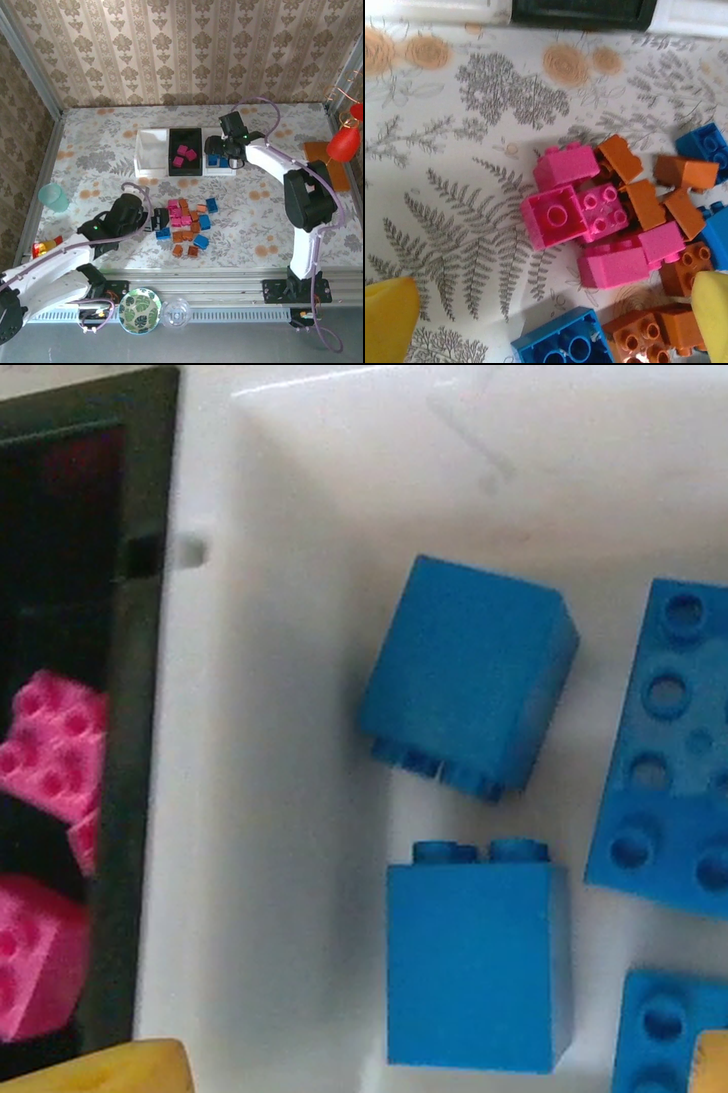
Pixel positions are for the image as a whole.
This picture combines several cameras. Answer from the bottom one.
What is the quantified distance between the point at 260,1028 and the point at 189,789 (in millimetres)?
41

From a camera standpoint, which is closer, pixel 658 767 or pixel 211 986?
pixel 211 986

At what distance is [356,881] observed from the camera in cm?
16.6

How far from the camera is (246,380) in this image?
0.13 meters

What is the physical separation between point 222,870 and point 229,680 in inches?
1.17

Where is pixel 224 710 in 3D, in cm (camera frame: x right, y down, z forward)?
(-2.2, -0.3, 12.6)

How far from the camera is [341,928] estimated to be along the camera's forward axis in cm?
15.8

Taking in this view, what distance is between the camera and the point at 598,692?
17.5 cm

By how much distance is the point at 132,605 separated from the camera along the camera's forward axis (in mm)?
134

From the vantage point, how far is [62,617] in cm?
23.4

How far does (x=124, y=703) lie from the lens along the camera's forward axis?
132mm

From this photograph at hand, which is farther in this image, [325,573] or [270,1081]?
[325,573]

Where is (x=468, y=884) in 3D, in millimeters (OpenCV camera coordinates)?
(20, 30, 148)

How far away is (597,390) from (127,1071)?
114 mm

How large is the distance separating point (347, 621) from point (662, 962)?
9.8 cm

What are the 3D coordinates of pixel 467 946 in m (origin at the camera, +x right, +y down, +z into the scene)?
(0.020, 0.041, 0.146)

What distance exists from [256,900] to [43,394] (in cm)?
10.0

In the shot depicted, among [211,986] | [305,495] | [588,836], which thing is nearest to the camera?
[211,986]

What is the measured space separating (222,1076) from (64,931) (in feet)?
0.32

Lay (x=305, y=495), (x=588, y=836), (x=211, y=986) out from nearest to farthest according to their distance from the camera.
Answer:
(x=211, y=986) → (x=305, y=495) → (x=588, y=836)

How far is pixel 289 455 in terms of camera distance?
142mm

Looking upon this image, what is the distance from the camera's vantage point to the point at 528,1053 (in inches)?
5.47
